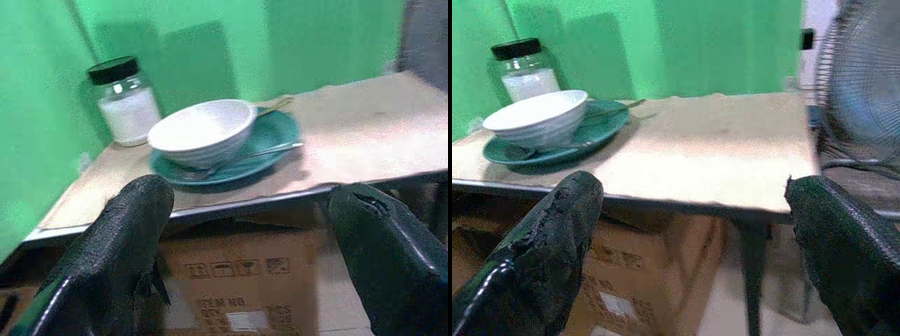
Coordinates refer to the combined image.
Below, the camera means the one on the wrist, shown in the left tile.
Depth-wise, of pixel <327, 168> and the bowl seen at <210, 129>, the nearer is pixel <327, 168>.
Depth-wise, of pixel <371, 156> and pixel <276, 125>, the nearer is pixel <371, 156>.
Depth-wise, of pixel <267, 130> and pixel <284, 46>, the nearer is pixel <267, 130>.
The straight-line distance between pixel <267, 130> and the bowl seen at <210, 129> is 9.1 cm.
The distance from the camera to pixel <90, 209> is 41.0 cm.
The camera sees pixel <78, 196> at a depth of 44.7 cm.
